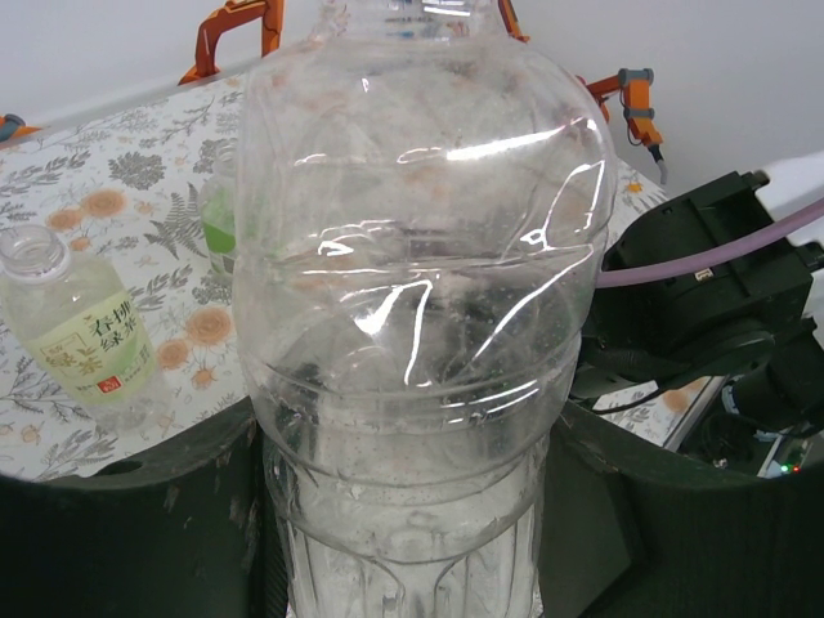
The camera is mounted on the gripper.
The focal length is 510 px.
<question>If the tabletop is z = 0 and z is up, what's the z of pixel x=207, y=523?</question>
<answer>35.5 centimeters.</answer>
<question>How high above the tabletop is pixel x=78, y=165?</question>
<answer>0.0 centimeters.</answer>
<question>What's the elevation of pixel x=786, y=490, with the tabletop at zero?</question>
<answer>40.1 centimeters.</answer>
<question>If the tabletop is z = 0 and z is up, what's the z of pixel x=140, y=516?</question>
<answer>37.4 centimeters.</answer>
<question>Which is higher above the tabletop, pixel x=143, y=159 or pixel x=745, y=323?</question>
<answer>Pixel x=745, y=323.</answer>
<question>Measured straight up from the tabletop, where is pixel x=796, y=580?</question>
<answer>39.7 centimeters.</answer>
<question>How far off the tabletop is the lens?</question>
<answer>43.9 centimeters.</answer>
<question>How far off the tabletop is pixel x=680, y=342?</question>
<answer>25.6 centimeters.</answer>
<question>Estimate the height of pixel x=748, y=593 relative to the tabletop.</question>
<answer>39.1 centimeters.</answer>
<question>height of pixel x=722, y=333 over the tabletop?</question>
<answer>26.9 centimeters.</answer>
